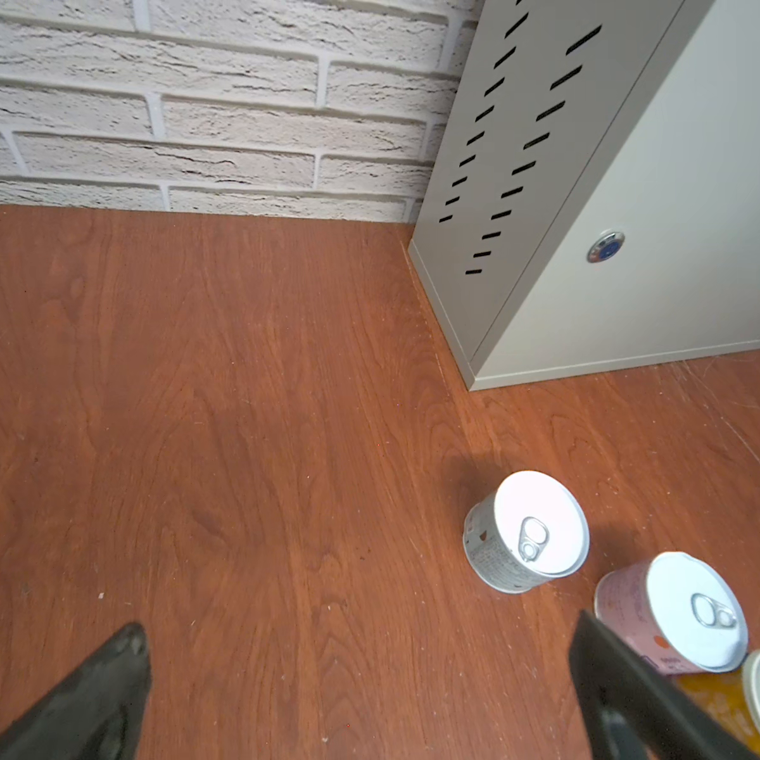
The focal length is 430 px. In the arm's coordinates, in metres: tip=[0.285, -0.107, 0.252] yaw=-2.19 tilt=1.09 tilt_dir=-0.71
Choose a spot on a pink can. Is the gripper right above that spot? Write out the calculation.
Pink can: at (672, 612)
Going straight down, the gripper lands at: (298, 697)
Gap right in the image ~ 0.258 m
Gap up in the image ~ 0.043 m
Image right, in the arm's axes = (cos(yaw), sin(yaw)) = (cos(-2.19), sin(-2.19)) = (-0.580, -0.814)
Image up, in the arm's axes = (-sin(yaw), cos(yaw)) = (0.814, -0.580)
Move = gap right * image right + gap up * image up = 0.258 * (-0.580, -0.814) + 0.043 * (0.814, -0.580) = (-0.115, -0.235) m
New position = tip + move = (0.285, -0.107) + (-0.115, -0.235) = (0.170, -0.342) m
Length of the move = sqrt((-0.115)**2 + (-0.235)**2) = 0.262 m
Lined up (within 0.02 m)? 0.262 >= 0.02, so no
